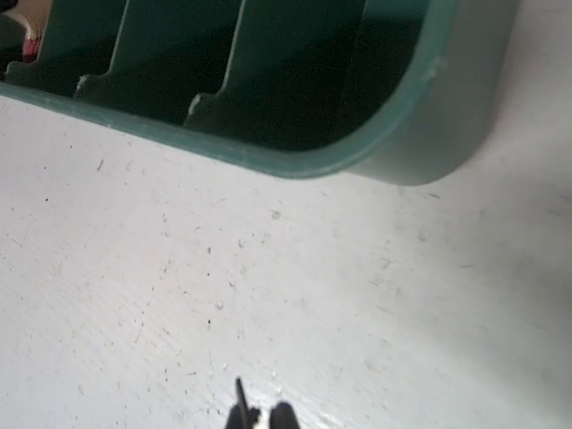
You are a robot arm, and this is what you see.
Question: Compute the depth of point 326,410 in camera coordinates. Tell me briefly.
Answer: By my estimate, point 326,410 is 17 cm from the camera.

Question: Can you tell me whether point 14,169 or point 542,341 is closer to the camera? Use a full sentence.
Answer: Of point 542,341 and point 14,169, the one nearer the lens is point 542,341.

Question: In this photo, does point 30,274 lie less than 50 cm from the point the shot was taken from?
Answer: Yes

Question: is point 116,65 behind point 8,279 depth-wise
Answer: No

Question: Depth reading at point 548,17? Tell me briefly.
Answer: Point 548,17 sits 14 cm from the camera.

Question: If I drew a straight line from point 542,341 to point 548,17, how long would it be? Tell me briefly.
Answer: As the crow flies, point 542,341 to point 548,17 is 9 cm.

